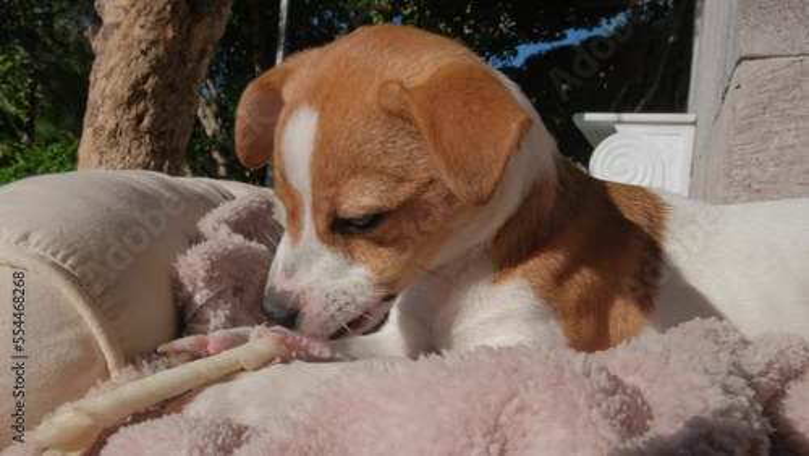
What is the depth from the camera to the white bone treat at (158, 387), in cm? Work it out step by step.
Edges: (36, 448), (273, 331)
True size across the line of sight ≈ 8.6 cm
Size in the image = √((273 - 36)² + (448 - 331)²) = 264 px
Focal length ≈ 970 px
Depth = focal length × true size / size in the image = 970 × 8.6 / 264 = 31.6 cm
